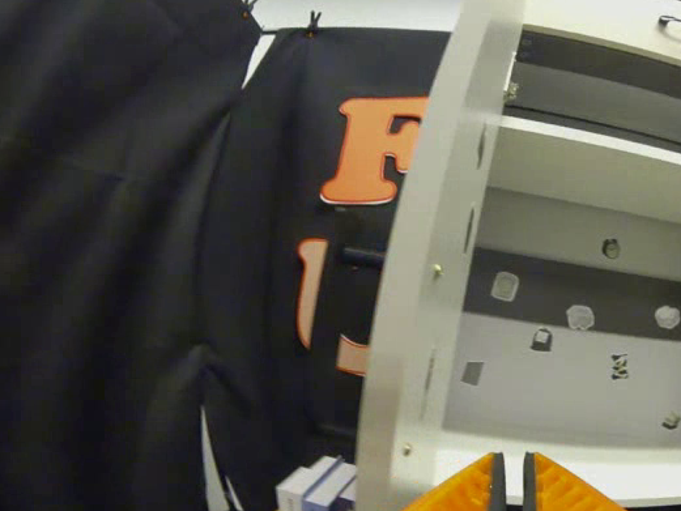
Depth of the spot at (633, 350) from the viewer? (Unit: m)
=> 0.481
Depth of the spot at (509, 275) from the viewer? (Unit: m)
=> 0.558
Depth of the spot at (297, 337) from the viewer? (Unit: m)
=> 0.862
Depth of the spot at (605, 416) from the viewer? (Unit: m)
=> 0.496
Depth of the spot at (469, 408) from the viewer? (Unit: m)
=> 0.578
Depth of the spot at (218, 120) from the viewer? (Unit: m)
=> 0.949
